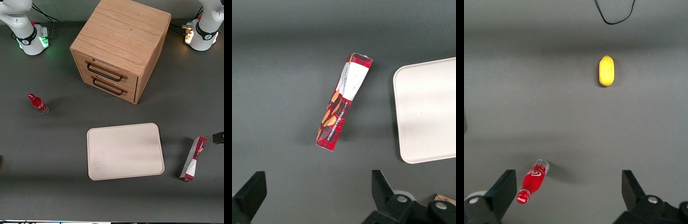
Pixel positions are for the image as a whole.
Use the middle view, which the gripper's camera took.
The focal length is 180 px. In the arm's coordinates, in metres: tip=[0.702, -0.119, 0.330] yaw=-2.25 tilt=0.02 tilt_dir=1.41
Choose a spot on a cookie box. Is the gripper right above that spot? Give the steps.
Cookie box: pixel (341, 105)
Going straight down, the gripper lands at: (327, 116)
Offset right in the picture ≈ 0.032 m
Offset up in the picture ≈ 0.032 m
Picture right, in the arm's axes = (cos(yaw), sin(yaw)) = (cos(-2.25), sin(-2.25)) = (-0.628, -0.778)
Picture up, in the arm's axes = (-sin(yaw), cos(yaw)) = (0.778, -0.628)
Move = offset right × picture right + offset up × picture up = 0.032 × (-0.628, -0.778) + 0.032 × (0.778, -0.628) = (0.005, -0.045) m
Goal = tip + move = (0.702, -0.119) + (0.005, -0.045) = (0.707, -0.164) m
Distance to move = √(0.005² + (-0.045)²) = 0.045 m
Lined up (within 0.02 m)? 0.045 ≥ 0.02, so no
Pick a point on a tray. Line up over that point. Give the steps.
Tray: pixel (441, 107)
Going straight down, the gripper lands at: (327, 116)
Offset right in the picture ≈ 0.299 m
Offset up in the picture ≈ 0.011 m
Picture right, in the arm's axes = (cos(yaw), sin(yaw)) = (cos(-2.25), sin(-2.25)) = (-0.628, -0.778)
Picture up, in the arm's axes = (-sin(yaw), cos(yaw)) = (0.778, -0.628)
Move = offset right × picture right + offset up × picture up = 0.299 × (-0.628, -0.778) + 0.011 × (0.778, -0.628) = (-0.179, -0.240) m
Goal = tip + move = (0.702, -0.119) + (-0.179, -0.240) = (0.523, -0.359) m
Distance to move = √((-0.179)² + (-0.240)²) = 0.299 m
Lined up to begin with (within 0.02 m)? 0.299 ≥ 0.02, so no
